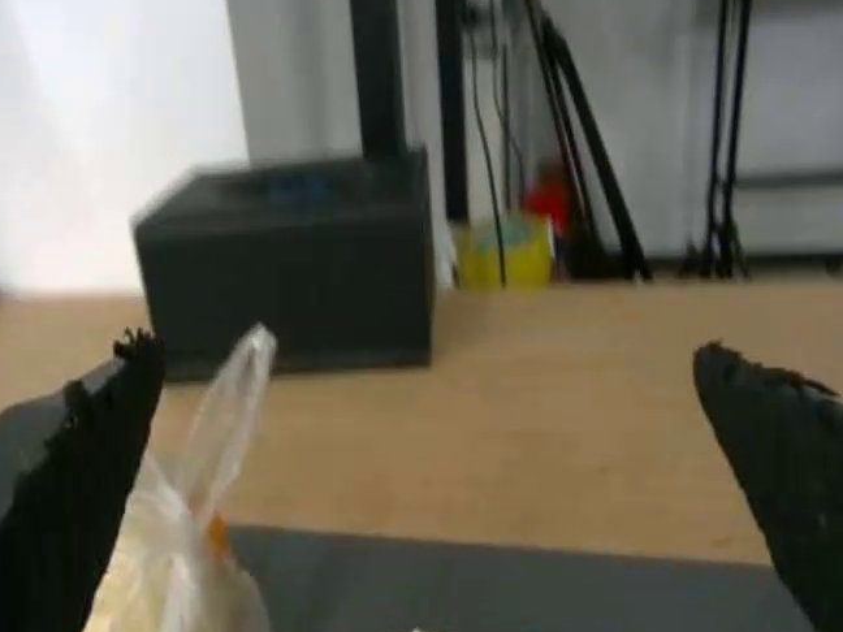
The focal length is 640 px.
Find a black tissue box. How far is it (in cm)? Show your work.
Pixel: (289, 254)
Edges: (142, 275), (432, 256)
Size in pixels = sqrt((432 - 142)^2 + (275 - 256)^2) = 291 px
Physical size ≈ 19.2 cm
Depth = focal length * physical size / size in pixels = 640 * 19.2 / 291 = 42.2 cm
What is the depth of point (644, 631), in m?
0.252
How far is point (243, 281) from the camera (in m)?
0.413
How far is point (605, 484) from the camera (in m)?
0.325
